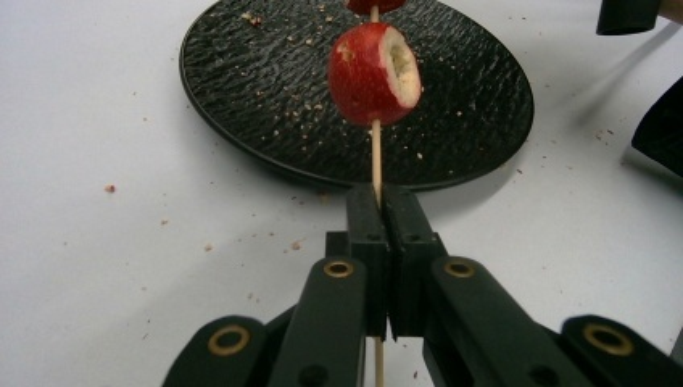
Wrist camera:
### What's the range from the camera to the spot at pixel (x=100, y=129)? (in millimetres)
180 millimetres.

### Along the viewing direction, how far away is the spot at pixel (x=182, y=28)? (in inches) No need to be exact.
10 inches.

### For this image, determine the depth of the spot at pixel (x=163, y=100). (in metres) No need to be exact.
0.20 metres.

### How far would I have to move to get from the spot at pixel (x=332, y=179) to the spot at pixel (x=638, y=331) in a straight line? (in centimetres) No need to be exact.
15 centimetres.

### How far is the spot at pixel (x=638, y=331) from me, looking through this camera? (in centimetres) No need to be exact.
15 centimetres.

